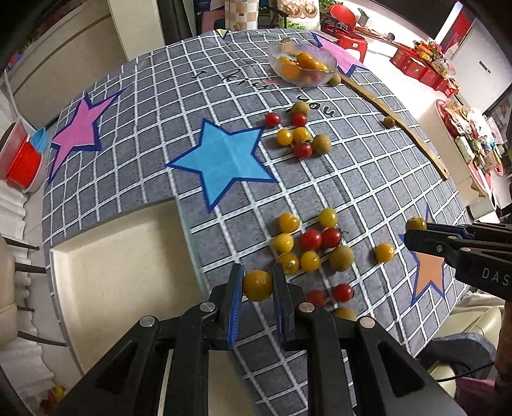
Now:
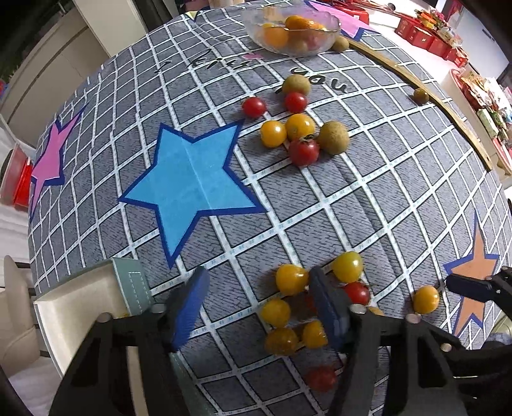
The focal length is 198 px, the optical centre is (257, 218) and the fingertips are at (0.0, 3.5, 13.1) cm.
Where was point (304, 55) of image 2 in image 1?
[307, 86]
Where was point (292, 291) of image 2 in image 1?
[293, 231]
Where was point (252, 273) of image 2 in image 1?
[268, 218]
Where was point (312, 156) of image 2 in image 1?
[308, 153]
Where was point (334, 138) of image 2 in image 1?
[322, 144]
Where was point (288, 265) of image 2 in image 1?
[290, 214]
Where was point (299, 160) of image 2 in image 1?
[299, 155]
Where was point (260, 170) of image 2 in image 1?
[275, 158]
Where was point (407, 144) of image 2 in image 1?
[372, 154]
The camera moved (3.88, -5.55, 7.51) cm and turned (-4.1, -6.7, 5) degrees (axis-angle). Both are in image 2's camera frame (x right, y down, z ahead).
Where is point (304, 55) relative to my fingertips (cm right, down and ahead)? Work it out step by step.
Same point in image 1: (307, 86)
Lens distortion: too large to triangulate
Depth ≈ 17.1 cm
Right of the camera ≈ 5.5 cm
Down from the camera ≈ -19.5 cm
Offset = (right, down, depth) - fingertips = (5.5, -19.5, 17.1) - (0.0, 3.5, 13.1) = (5.5, -23.0, 4.0) cm
Is that point where the fingertips would close? no
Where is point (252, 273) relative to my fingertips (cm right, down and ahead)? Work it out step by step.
Same point in image 1: (268, 218)
Lens distortion: small
With the camera's turn undone = (268, 218) rotated by (4.1, 6.7, -5) degrees = (291, 202)
Parallax in y = 202 - 273 = -71 px
Pixels from centre = 202 - 218 = -16 px
Depth = (focal length * move down - pixels from centre * move ahead) / parallax = (198 * (-5.55) - (-16) * 7.51) / (-71) = (-1098.9 - (-120.16)) / (-71) = -978.74 / (-71) = 13.8 cm
Right of the camera ≈ -0.4 cm
Down from the camera ≈ 4.0 cm
Offset = (right, down, depth) - fingertips = (-0.4, 4.0, 13.8) - (0.0, 3.5, 13.1) = (-0.4, 0.5, 0.7) cm
Is that point where the fingertips would close? maybe
